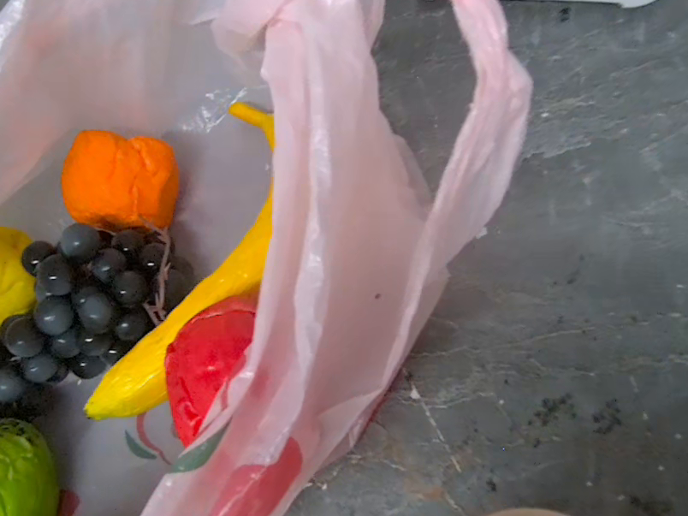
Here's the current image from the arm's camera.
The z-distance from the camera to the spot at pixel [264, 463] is 0.18 meters.
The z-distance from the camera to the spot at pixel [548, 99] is 0.30 meters.
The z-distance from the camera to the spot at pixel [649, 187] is 0.26 meters.
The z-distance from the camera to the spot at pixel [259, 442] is 0.18 meters.
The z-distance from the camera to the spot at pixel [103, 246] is 0.29 meters.
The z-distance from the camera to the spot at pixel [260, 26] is 0.24 meters.
